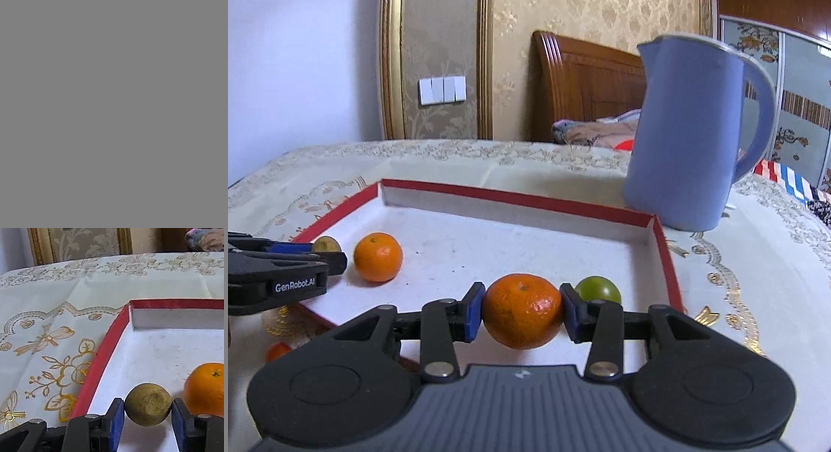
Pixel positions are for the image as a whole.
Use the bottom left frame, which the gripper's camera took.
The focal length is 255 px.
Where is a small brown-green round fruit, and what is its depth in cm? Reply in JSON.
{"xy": [148, 404], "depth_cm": 13.8}
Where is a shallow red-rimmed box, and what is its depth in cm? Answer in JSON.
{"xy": [102, 352], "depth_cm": 20.3}
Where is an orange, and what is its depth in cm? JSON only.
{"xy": [213, 388], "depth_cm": 16.2}
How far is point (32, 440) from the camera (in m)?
0.077
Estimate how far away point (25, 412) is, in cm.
18.9
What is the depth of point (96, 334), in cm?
28.2
